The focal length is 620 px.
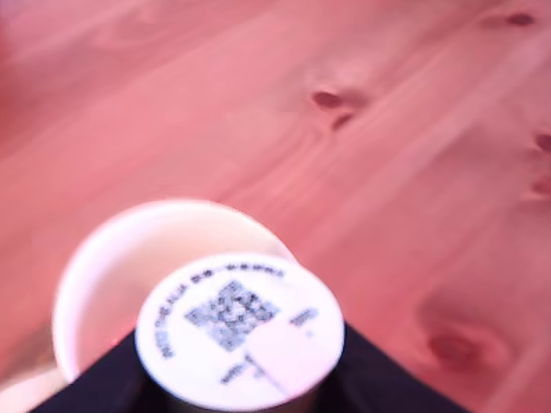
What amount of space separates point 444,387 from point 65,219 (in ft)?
0.604

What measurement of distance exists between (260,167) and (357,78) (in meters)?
0.093

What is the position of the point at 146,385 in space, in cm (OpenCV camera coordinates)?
(-2.0, 2.8, 9.7)

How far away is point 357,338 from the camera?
0.111 metres

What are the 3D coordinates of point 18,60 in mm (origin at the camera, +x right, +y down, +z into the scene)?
(-139, -79, 326)

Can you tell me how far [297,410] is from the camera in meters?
0.095

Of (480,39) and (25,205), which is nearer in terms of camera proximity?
(25,205)

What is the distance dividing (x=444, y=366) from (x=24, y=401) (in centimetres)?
18.4

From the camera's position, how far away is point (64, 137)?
12.10 inches

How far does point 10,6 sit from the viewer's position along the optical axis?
1.134 ft

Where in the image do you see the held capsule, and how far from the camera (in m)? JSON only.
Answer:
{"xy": [242, 380], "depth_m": 0.092}

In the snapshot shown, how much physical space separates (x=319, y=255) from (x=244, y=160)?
0.209 feet

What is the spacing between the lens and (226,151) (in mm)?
324

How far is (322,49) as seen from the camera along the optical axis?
37.9cm

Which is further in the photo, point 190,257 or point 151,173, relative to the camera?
point 151,173

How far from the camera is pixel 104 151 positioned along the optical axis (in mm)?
308

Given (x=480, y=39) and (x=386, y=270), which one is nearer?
(x=386, y=270)

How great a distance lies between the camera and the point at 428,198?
33.6 centimetres
